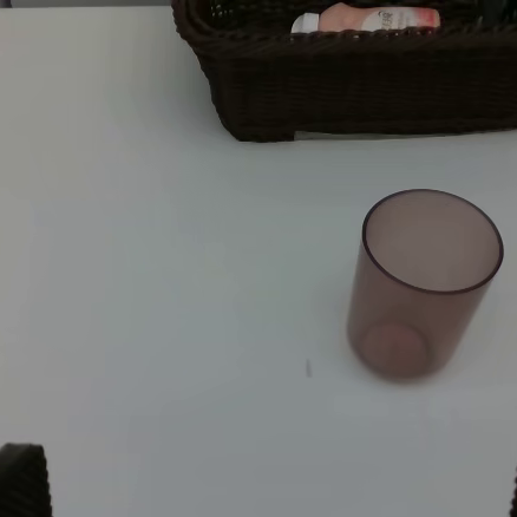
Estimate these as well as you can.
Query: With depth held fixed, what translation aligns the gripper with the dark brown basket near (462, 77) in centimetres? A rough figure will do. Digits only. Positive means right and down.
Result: 14, -2
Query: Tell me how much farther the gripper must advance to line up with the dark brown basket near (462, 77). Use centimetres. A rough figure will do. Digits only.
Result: 40
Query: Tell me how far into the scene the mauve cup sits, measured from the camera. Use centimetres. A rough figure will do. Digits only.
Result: 39
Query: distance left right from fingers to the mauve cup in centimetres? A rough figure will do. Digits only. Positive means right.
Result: 9
